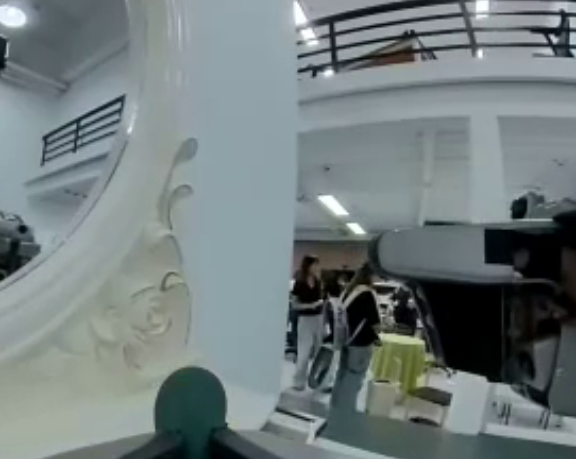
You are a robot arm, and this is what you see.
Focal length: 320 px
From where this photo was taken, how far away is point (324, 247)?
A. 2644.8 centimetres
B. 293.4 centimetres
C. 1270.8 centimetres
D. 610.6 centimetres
D. 610.6 centimetres
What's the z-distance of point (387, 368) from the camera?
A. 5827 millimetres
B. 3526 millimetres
B. 3526 millimetres
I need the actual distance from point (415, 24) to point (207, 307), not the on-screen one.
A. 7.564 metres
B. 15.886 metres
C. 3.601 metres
C. 3.601 metres
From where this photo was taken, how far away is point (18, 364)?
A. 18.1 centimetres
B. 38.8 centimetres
A. 18.1 centimetres
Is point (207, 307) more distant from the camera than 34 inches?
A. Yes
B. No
B. No
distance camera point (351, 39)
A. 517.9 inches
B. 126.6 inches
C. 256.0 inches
B. 126.6 inches
